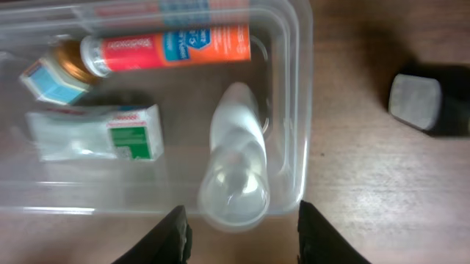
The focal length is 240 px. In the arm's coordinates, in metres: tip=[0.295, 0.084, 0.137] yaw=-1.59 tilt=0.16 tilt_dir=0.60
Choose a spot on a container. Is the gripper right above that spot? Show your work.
Container: pixel (87, 187)
Where the gripper would land: (247, 121)
Gap right in the image ≈ -0.191 m
Gap up in the image ≈ -0.090 m
Image right, in the arm's axes = (cos(yaw), sin(yaw)) = (cos(-1.59), sin(-1.59)) = (-0.019, -1.000)
Image up, in the arm's axes = (-sin(yaw), cos(yaw)) = (1.000, -0.019)
Move = gap right × image right + gap up × image up = -0.191 × (-0.019, -1.000) + (-0.090) × (1.000, -0.019) = (-0.086, 0.193) m
Target = tip + move = (0.295, 0.084) + (-0.086, 0.193) = (0.209, 0.277) m
Length of the move = √((-0.086)² + 0.193²) = 0.211 m
Lined up (within 0.02 m)? 0.211 ≥ 0.02, so no
